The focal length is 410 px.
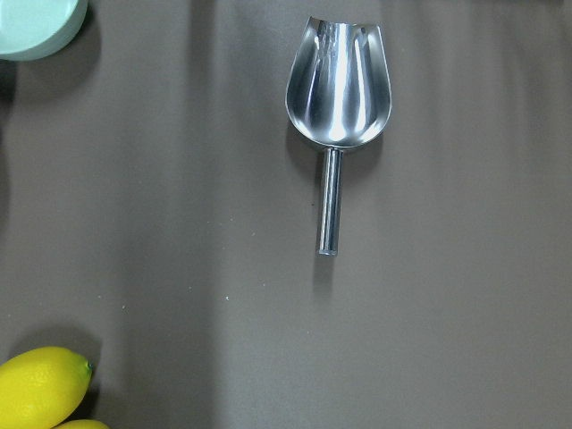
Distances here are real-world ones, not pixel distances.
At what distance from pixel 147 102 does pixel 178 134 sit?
0.04 metres

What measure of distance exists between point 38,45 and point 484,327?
0.48 m

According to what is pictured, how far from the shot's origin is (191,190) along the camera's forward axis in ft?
1.31

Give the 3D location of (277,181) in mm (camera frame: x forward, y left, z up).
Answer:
(404, 9, 31)

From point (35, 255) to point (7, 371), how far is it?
0.11m

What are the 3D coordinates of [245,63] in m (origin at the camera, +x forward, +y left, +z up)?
(0.413, 0.042, 0.150)

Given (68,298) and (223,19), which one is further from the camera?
(223,19)

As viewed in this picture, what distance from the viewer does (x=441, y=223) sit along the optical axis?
406 mm

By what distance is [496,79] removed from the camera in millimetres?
419

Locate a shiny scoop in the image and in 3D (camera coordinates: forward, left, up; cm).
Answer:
(338, 89), at (38.9, -4.8, 11.6)

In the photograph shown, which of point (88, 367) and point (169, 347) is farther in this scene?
point (169, 347)

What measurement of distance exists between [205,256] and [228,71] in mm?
185

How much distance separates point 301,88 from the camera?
386mm

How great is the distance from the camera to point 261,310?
393 mm

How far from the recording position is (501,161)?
1.355ft

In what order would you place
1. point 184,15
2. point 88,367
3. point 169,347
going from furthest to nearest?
point 184,15 → point 169,347 → point 88,367

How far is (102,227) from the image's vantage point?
395mm

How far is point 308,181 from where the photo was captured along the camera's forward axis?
15.95 inches
